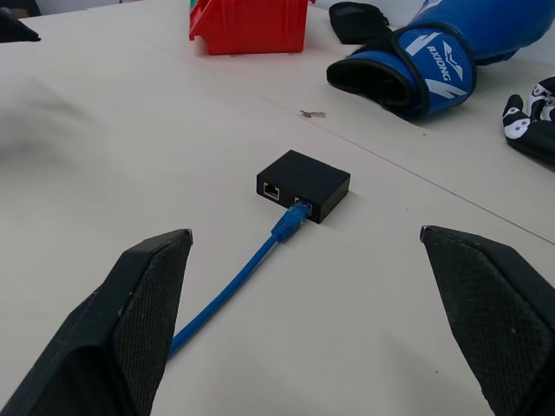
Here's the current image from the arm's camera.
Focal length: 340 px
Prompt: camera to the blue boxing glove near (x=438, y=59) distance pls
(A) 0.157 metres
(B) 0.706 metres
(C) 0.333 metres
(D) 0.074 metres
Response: C

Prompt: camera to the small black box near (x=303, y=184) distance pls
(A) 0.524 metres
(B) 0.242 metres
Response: B

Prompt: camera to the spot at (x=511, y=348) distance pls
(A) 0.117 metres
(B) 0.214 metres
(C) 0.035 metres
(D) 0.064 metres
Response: D

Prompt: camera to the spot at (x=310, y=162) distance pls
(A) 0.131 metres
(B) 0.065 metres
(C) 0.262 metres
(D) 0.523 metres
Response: C

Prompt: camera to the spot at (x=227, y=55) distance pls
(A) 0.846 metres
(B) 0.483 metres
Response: B

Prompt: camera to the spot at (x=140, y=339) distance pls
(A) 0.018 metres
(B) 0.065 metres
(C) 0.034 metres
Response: B

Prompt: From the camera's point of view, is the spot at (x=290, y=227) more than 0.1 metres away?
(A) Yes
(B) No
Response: A

